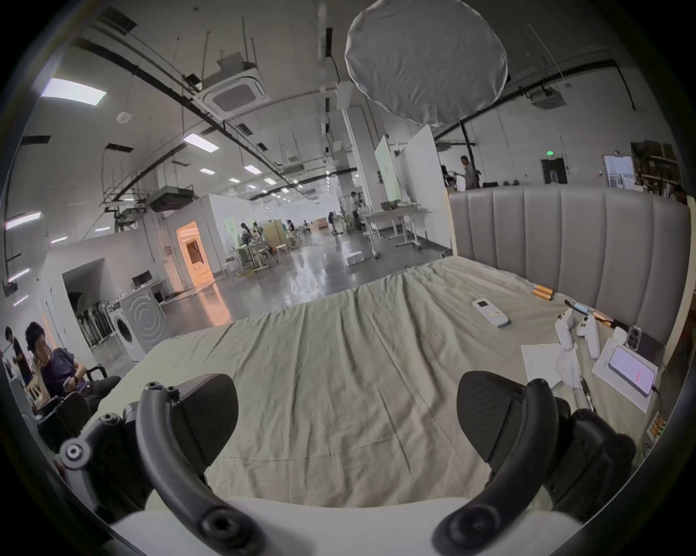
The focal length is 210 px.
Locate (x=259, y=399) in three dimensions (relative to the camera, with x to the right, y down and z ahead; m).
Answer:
(-0.227, 0.309, 0.435)

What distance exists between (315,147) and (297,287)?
21.407 ft

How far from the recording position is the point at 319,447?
0.962ft

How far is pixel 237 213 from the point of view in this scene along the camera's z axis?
22.545 feet

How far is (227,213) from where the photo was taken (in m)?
6.540

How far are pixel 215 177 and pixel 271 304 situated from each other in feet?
22.751

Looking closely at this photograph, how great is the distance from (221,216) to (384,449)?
7.903m

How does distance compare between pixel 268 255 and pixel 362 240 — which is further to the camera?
pixel 268 255

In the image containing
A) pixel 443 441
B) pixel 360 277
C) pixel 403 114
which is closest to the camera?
pixel 443 441

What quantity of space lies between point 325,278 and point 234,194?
21.124 ft

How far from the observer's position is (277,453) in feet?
0.934

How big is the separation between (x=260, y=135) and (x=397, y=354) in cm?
815.6

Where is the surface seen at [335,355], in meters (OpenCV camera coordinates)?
(-0.035, 0.218, 0.555)

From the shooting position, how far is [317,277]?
10.871 feet

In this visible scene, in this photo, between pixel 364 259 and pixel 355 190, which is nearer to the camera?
pixel 364 259

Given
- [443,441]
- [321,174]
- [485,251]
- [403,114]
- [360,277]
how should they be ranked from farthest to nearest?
[321,174]
[360,277]
[403,114]
[485,251]
[443,441]

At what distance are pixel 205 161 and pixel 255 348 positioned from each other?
800.8cm

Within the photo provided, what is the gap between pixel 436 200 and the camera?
8.564ft

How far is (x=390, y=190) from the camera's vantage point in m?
3.963

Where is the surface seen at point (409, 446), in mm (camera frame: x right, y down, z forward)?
(103, 284, 261)

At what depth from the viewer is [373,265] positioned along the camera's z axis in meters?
3.014

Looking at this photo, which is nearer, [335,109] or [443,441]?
[443,441]

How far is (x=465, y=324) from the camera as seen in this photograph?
1.675ft
